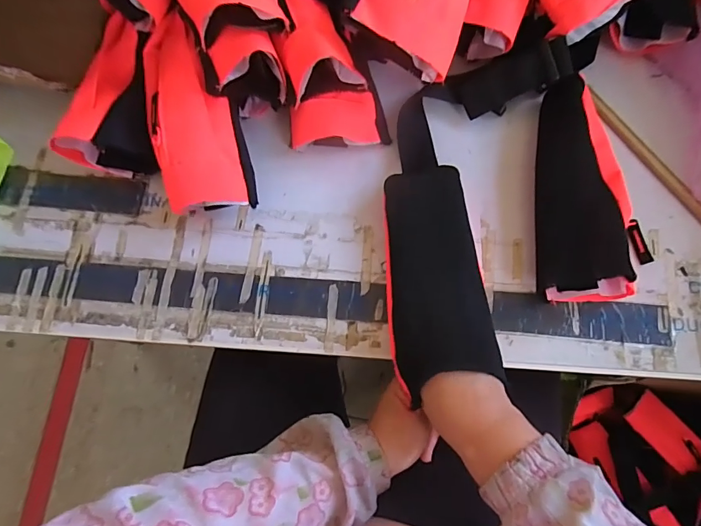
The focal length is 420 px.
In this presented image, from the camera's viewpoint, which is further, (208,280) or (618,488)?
(618,488)

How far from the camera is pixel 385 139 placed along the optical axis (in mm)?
461

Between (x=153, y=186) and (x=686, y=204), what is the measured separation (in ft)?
1.844

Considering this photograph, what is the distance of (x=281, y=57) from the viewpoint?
0.403 m

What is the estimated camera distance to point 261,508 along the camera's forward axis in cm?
31.8

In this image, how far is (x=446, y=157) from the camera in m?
0.445

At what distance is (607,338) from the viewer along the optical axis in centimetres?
38.9

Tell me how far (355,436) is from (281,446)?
7.6cm

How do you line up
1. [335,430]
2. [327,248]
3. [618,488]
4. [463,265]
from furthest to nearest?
[618,488] → [327,248] → [463,265] → [335,430]

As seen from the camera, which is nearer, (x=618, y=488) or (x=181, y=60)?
(x=181, y=60)

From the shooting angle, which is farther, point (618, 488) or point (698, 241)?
point (618, 488)

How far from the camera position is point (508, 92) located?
0.446 m

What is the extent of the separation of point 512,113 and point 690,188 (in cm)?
19.9

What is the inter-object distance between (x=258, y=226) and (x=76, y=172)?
0.214m

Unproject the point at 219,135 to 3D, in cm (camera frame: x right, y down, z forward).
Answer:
(-12.7, -12.6, 42.6)

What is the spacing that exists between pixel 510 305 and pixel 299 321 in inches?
8.27

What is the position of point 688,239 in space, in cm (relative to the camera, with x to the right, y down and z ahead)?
(34.3, -2.4, 40.4)

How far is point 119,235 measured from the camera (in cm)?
46.9

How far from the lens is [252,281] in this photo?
44.1cm

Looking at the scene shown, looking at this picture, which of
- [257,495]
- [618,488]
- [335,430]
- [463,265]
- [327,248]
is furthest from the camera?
[618,488]

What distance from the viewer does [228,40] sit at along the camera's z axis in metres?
0.399

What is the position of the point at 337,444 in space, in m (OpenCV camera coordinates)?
(-0.010, 0.149, 0.354)

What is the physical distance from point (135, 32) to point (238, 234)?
0.803ft
